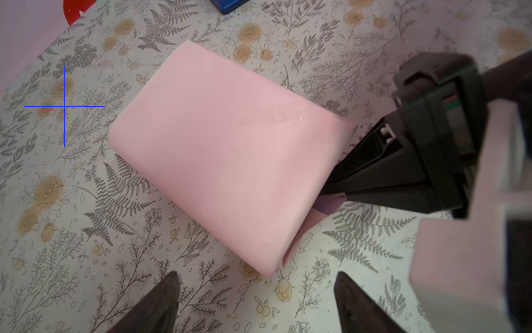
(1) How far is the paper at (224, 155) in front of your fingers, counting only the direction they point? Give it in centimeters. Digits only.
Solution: 8.1
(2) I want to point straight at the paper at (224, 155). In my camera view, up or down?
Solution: up
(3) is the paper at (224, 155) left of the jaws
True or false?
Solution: True
